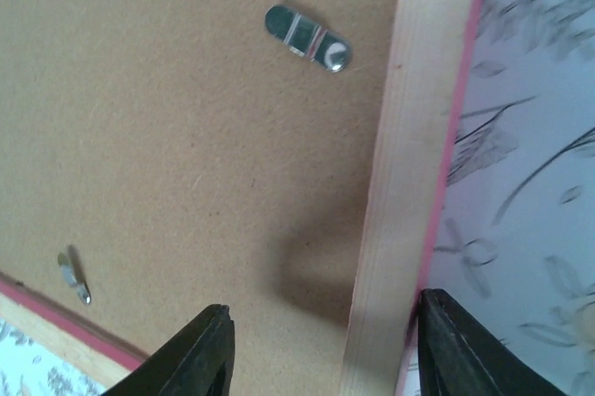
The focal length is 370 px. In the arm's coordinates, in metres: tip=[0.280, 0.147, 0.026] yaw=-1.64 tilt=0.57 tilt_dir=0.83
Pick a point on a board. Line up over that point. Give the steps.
Board: at (73, 276)
Going straight down, the gripper lands at: (338, 298)
Error right in the image ~ -0.135 m
Error up in the image ~ -0.012 m (as if seen from straight overhead; perspective puts the point's pixel above the landing spot)
Image right, in the arm's axes = (cos(yaw), sin(yaw)) = (cos(-1.64), sin(-1.64)) = (-0.069, -0.998)
Image up, in the arm's axes = (-sin(yaw), cos(yaw)) = (0.998, -0.069)
Move = error right * image right + error up * image up = -0.135 * (-0.069, -0.998) + (-0.012) * (0.998, -0.069) = (-0.003, 0.136) m
New position = tip + move = (0.280, 0.147) + (-0.003, 0.136) = (0.277, 0.283) m
Length of the move = sqrt((-0.003)**2 + 0.136**2) = 0.136 m
Lined up before the move (within 0.02 m)? 0.136 >= 0.02, so no
